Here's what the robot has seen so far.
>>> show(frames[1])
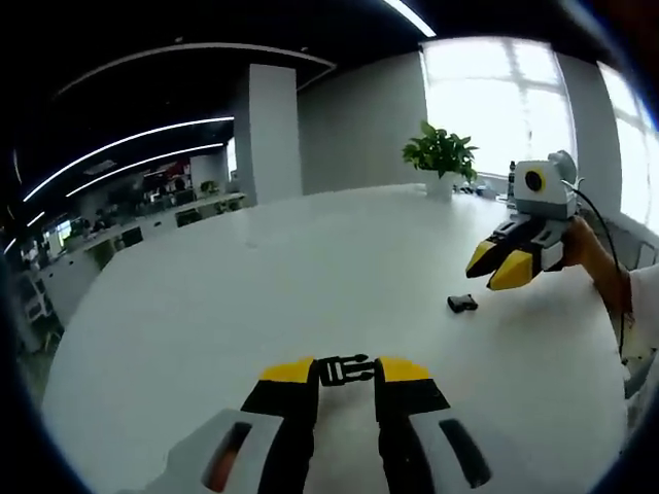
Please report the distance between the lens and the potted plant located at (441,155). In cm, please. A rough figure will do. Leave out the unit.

83

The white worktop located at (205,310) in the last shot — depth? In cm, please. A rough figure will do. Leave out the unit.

20

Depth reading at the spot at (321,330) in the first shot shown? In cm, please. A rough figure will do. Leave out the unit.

18

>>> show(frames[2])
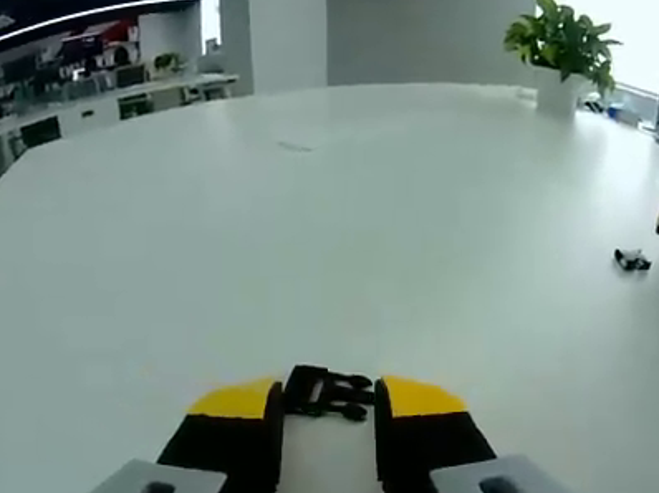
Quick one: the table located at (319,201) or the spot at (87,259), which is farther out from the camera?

table located at (319,201)

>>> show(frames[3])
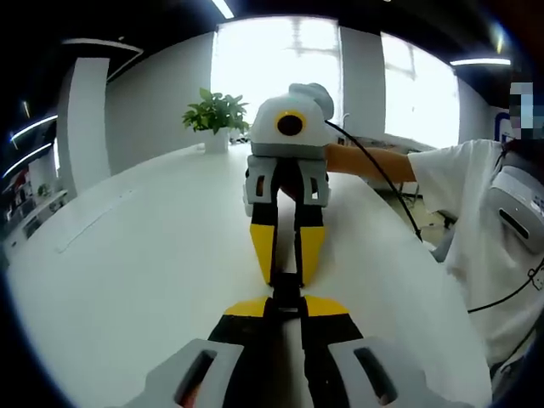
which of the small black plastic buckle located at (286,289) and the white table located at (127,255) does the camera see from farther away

white table

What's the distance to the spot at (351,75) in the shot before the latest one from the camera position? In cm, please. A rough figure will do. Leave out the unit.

333

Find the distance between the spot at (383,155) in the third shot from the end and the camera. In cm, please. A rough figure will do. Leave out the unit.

252

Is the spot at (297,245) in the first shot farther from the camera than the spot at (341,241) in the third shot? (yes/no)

Yes

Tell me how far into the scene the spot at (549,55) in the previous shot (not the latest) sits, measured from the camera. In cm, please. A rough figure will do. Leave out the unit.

72

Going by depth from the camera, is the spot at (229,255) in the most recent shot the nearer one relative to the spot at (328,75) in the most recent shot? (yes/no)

Yes

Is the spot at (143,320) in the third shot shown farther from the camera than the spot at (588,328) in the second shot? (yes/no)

No

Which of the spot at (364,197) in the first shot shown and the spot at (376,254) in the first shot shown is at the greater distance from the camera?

spot at (364,197) in the first shot shown

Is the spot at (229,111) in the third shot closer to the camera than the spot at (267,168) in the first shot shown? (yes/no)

Yes

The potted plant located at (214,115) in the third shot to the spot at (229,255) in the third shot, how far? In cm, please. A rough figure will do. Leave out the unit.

87

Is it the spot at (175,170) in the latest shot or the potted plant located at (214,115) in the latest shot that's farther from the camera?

potted plant located at (214,115) in the latest shot

